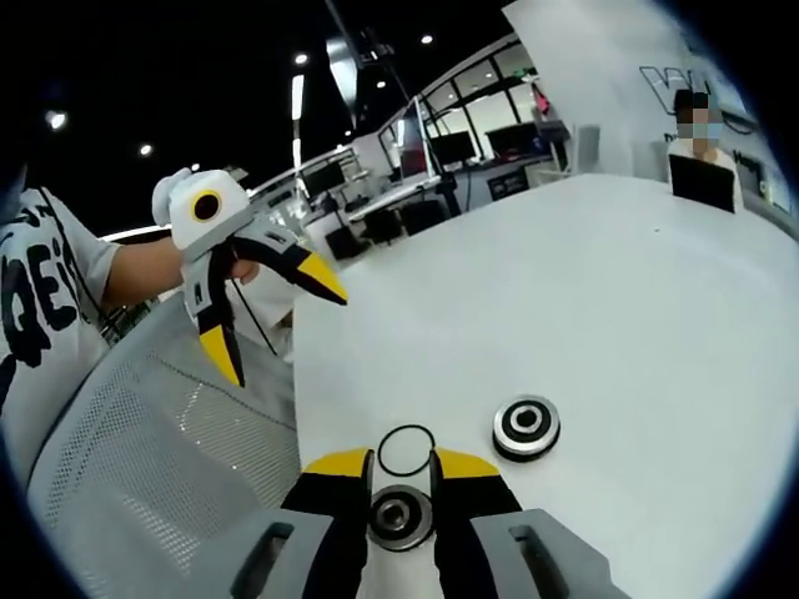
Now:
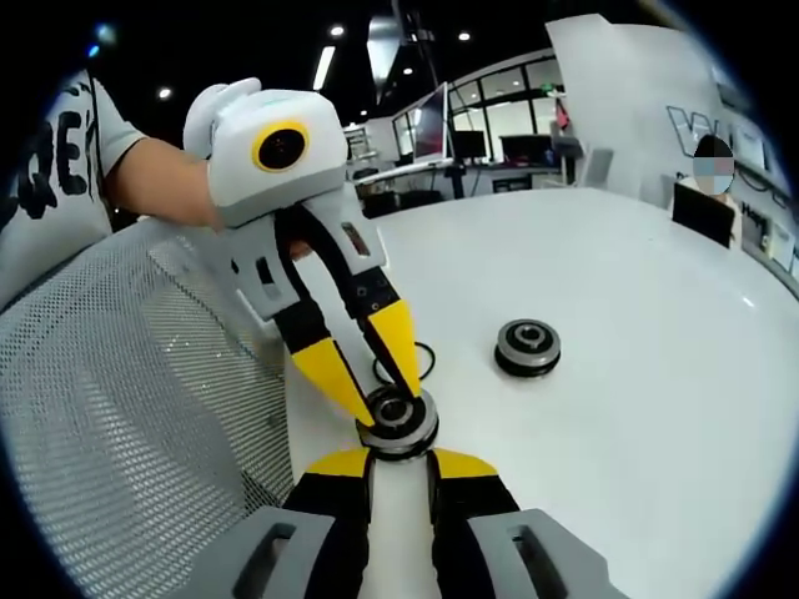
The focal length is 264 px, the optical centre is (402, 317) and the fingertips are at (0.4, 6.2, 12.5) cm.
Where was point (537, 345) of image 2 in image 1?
[535, 430]
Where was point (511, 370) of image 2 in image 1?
[511, 457]
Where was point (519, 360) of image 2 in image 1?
[518, 449]
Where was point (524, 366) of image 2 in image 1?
[524, 454]
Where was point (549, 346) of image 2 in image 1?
[548, 428]
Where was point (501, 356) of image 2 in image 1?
[499, 446]
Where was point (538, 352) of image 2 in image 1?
[536, 438]
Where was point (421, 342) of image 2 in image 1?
[422, 425]
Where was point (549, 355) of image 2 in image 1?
[548, 436]
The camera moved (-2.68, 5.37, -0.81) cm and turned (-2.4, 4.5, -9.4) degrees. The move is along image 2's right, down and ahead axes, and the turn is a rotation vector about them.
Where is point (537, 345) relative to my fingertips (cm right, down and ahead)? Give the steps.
Same point in image 1: (535, 430)
Lens distortion: too large to triangulate
Depth ≈ 14.2 cm
Right of the camera ≈ 8.1 cm
Down from the camera ≈ 1.7 cm
Offset = (right, down, depth) − fingertips = (8.1, 1.7, 14.2) − (0.4, 6.2, 12.5) = (7.7, -4.5, 1.7) cm
Would closing now pinch that exact spot? no
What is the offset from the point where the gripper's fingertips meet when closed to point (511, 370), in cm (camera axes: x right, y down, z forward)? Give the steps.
Same point in image 1: (511, 457)
Lens distortion: too large to triangulate
Depth ≈ 14.7 cm
Right of the camera ≈ 6.6 cm
Down from the camera ≈ 3.2 cm
Offset = (right, down, depth) − fingertips = (6.6, 3.2, 14.7) − (0.4, 6.2, 12.5) = (6.2, -3.0, 2.2) cm
Would closing now pinch that exact spot? no
